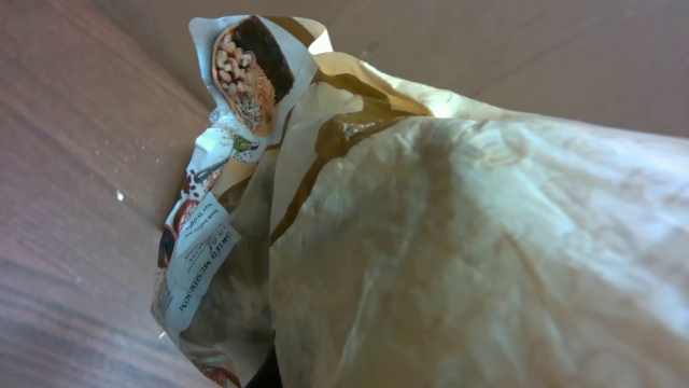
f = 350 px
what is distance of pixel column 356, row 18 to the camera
13.1 inches
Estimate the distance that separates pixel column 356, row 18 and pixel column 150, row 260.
12.3 inches
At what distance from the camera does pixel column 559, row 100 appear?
12.3 inches
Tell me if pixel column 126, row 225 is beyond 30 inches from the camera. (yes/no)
no
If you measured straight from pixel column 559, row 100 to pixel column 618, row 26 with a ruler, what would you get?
2.6 inches
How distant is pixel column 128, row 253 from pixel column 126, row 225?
1.1 inches
